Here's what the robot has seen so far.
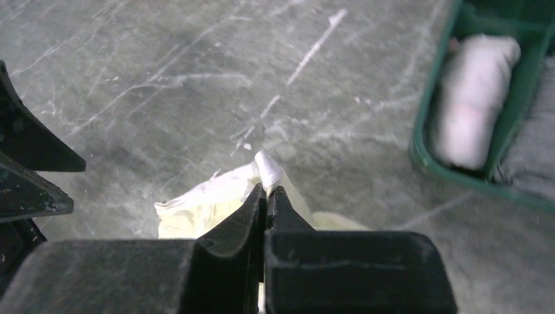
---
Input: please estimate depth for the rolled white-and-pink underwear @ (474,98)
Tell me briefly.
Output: About 206 mm from the camera.
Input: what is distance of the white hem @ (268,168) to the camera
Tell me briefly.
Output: Depth: 161 mm.
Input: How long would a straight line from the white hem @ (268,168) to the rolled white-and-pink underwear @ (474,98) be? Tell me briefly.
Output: Best guess: 163 mm.
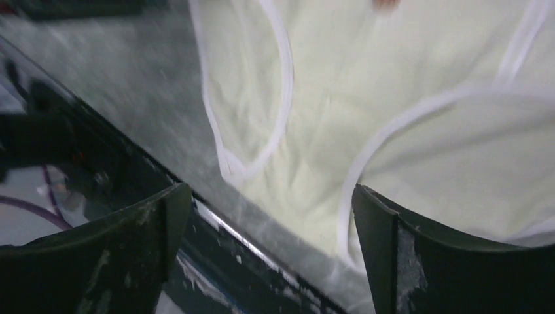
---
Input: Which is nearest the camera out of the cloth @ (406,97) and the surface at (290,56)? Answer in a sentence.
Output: The cloth @ (406,97) sits closer.
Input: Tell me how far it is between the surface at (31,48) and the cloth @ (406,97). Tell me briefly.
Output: About 464 mm.
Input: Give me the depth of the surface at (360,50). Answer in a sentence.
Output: The surface at (360,50) sits about 182 mm away.
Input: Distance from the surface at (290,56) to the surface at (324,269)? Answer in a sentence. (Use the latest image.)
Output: It comes to 159 mm.
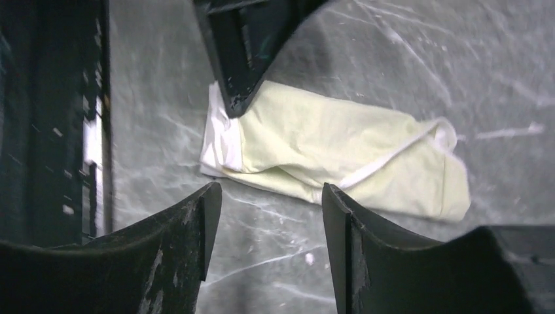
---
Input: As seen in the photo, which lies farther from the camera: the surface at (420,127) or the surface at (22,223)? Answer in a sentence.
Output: The surface at (420,127) sits farther back.
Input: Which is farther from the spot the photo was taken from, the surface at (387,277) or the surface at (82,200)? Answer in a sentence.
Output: The surface at (82,200) is farther.
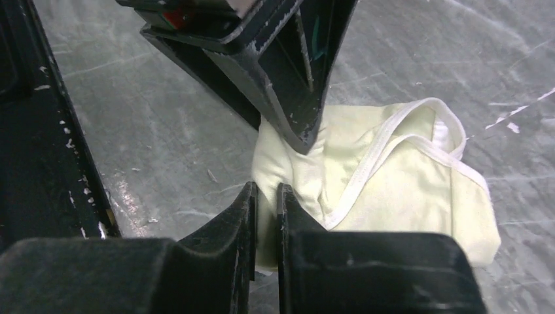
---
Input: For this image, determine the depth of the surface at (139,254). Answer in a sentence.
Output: The surface at (139,254) sits about 33 mm away.
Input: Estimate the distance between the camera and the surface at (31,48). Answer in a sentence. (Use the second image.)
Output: Its depth is about 370 mm.
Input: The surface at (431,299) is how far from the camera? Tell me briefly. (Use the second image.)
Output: 70 mm.
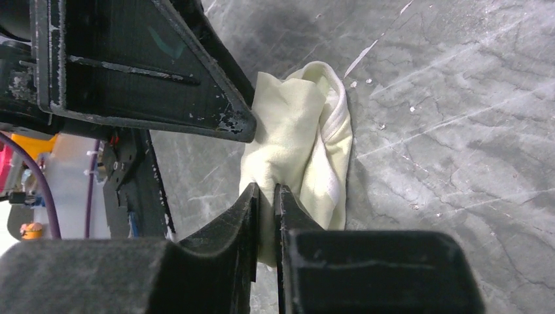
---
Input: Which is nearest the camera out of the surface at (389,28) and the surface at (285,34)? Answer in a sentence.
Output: The surface at (389,28) is closest.
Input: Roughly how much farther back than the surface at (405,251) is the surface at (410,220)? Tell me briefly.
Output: By about 91 mm.
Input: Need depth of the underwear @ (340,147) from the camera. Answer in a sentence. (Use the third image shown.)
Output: It's 230 mm away.
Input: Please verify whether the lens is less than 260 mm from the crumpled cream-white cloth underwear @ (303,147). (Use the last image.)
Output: Yes.
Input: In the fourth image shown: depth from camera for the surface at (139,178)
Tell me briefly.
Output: Looks like 159 mm.
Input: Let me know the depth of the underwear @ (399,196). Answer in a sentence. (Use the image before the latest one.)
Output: The camera is 164 mm from the underwear @ (399,196).
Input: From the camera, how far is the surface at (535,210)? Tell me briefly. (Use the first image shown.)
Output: 231 mm, roughly.
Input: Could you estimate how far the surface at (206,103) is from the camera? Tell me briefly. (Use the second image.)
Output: Close to 245 mm.
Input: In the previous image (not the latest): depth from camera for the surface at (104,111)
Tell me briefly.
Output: Around 167 mm.
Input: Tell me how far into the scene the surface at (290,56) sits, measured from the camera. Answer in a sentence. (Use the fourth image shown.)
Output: Its depth is about 107 mm.
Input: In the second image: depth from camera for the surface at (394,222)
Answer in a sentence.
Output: It's roughly 92 mm from the lens.
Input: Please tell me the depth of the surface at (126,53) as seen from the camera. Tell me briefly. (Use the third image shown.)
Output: Estimated at 219 mm.
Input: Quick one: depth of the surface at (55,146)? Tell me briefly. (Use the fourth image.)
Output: Roughly 157 mm from the viewpoint.
